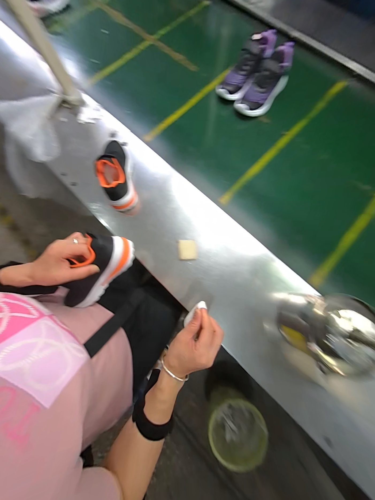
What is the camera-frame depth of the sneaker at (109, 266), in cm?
35.4
